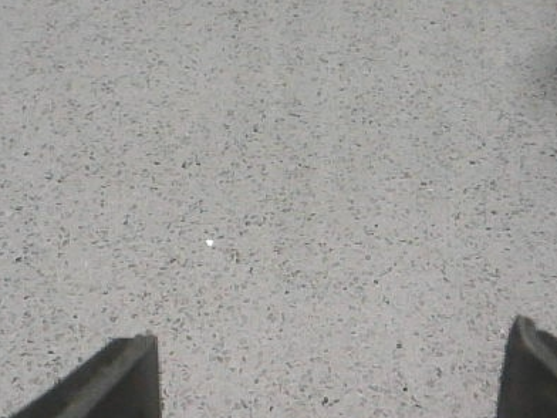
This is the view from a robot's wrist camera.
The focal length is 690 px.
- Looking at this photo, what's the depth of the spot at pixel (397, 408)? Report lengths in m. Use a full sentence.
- The estimated depth of the spot at pixel (397, 408) from the camera is 0.279 m.
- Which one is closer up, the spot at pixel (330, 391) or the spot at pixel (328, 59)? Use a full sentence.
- When the spot at pixel (330, 391) and the spot at pixel (328, 59) are compared by distance to the camera, the closer is the spot at pixel (330, 391).
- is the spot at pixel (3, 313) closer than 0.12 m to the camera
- No.
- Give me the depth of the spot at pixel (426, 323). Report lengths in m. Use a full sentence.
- In camera coordinates, the spot at pixel (426, 323) has a depth of 0.304 m.
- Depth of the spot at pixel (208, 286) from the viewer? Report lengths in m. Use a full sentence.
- The range from the camera to the spot at pixel (208, 286) is 0.316 m.
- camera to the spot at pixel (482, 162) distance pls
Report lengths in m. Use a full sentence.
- The spot at pixel (482, 162) sits 0.363 m from the camera.
